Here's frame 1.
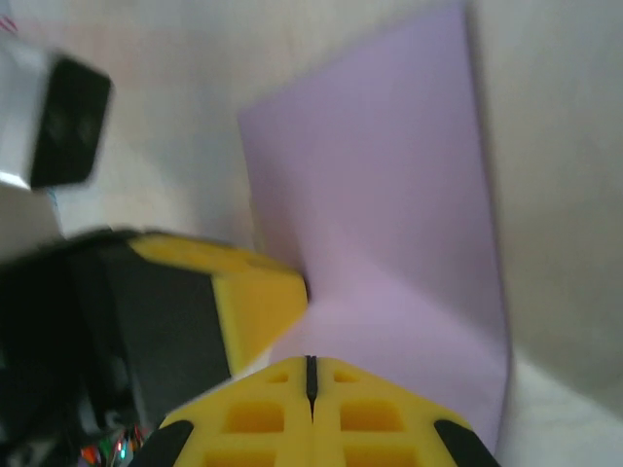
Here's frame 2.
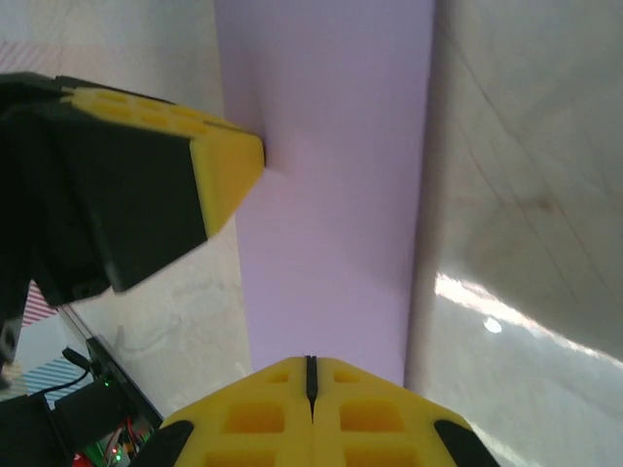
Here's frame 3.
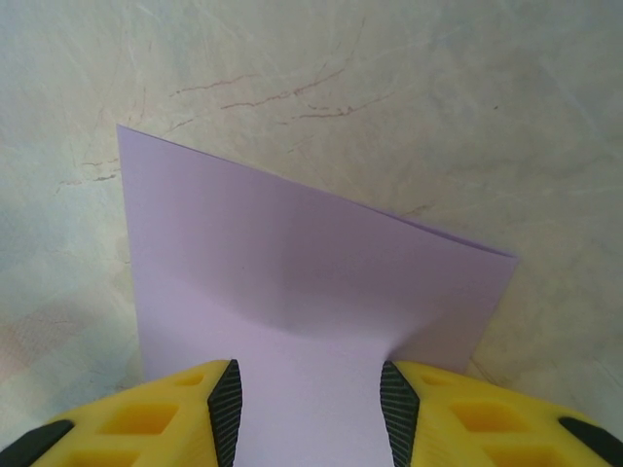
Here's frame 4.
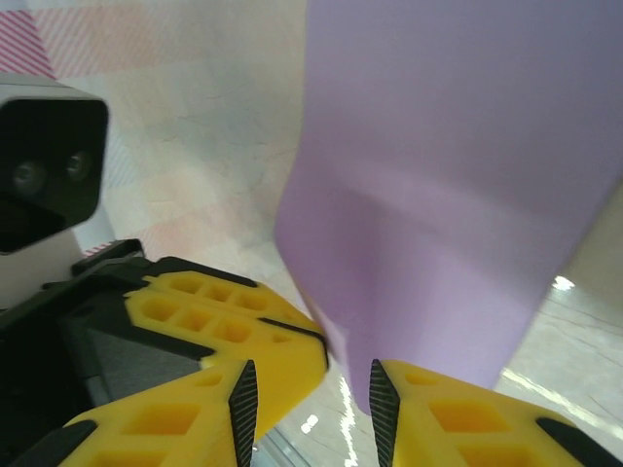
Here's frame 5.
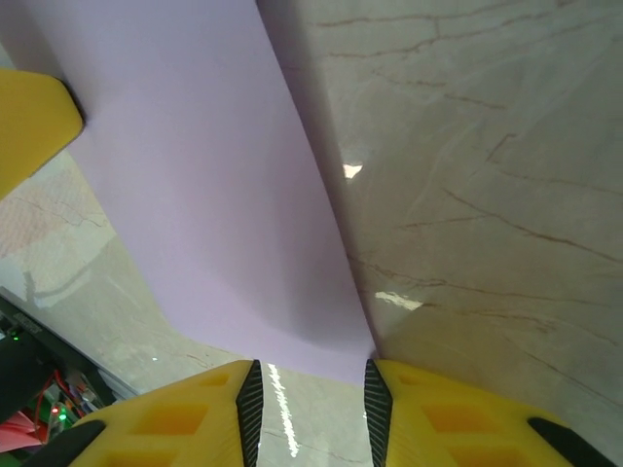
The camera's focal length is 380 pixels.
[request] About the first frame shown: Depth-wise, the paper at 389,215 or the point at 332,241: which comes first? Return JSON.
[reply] {"result": "paper at 389,215"}
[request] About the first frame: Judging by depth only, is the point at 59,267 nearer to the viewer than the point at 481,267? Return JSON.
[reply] {"result": false}
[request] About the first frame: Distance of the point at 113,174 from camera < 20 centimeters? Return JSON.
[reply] {"result": false}
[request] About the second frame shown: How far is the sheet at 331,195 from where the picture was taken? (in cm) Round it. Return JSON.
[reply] {"result_cm": 13}
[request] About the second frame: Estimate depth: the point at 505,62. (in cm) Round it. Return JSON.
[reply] {"result_cm": 8}
